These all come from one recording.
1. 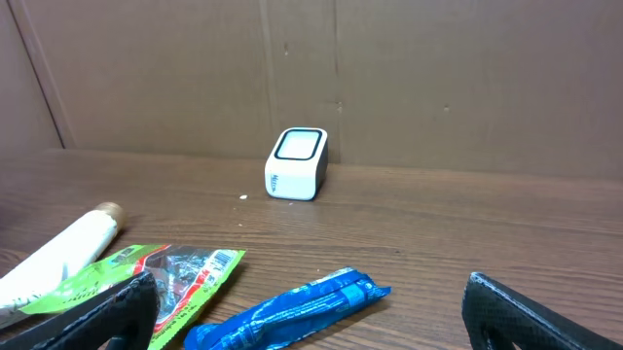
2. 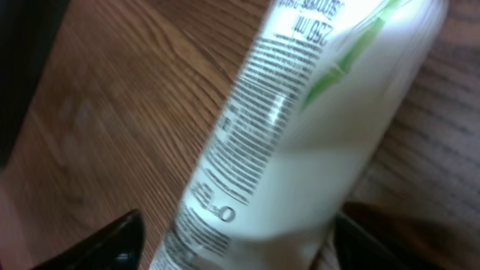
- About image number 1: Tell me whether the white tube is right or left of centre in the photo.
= left
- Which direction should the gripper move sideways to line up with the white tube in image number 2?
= right
